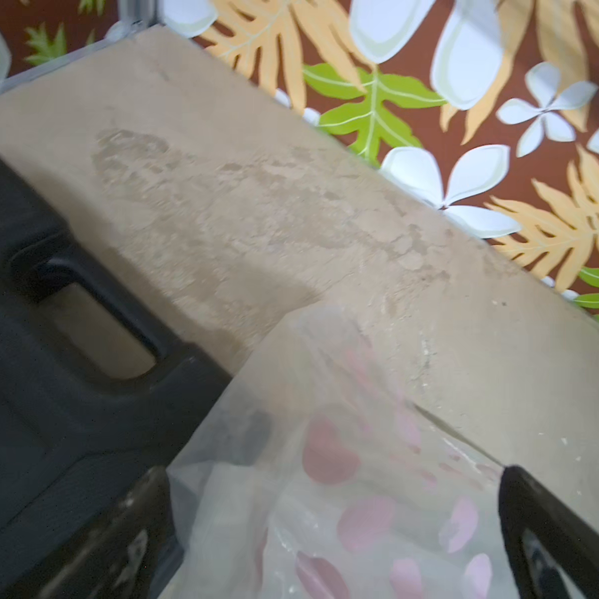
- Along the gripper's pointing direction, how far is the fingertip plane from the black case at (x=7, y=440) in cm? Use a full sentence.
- The fingertips would come level with the black case at (x=7, y=440) after a forward move of 3.4 centimeters.
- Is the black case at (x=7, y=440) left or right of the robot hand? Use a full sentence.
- With the gripper as reference, the black case at (x=7, y=440) sits to the left.
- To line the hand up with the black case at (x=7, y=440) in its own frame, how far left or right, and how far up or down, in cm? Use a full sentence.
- Move the gripper 13.4 centimeters to the left and 2.1 centimeters down.
